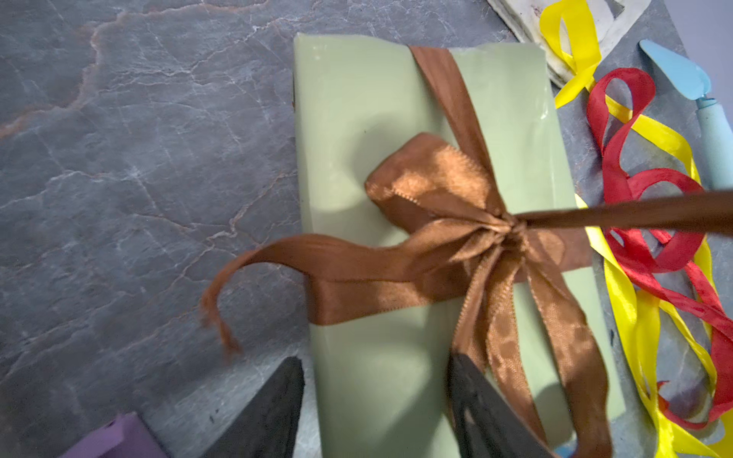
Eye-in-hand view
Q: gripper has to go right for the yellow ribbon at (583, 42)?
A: yes
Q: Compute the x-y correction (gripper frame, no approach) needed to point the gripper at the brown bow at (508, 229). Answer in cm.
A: right by 5.4 cm and up by 4.2 cm
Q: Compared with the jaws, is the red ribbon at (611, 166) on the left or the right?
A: right
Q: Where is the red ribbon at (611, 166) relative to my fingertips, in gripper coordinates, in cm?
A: right by 22.1 cm, up by 2.7 cm and forward by 16.9 cm
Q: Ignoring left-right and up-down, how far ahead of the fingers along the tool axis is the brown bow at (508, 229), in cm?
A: 2.6 cm
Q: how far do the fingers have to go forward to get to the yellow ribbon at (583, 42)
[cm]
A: 22.5 cm
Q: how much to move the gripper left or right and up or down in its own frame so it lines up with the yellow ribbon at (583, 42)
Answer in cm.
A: right by 20.1 cm and up by 12.3 cm
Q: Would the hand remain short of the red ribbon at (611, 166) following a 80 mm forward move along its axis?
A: yes
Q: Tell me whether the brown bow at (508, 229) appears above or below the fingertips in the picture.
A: above
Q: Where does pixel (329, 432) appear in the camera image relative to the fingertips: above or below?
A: below
